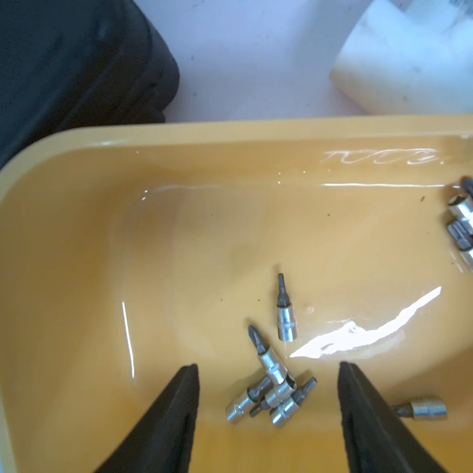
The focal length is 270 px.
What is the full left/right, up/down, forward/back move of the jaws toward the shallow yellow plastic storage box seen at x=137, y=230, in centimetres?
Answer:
7.2 centimeters to the left, 2.2 centimeters up, 6.9 centimeters forward
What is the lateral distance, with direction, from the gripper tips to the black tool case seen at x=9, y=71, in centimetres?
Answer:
7.9 centimeters to the left
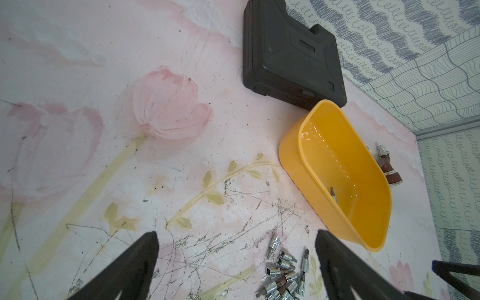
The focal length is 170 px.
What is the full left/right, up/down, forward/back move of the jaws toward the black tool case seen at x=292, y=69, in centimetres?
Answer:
9.8 centimeters to the right, 6.7 centimeters up, 25.9 centimeters forward
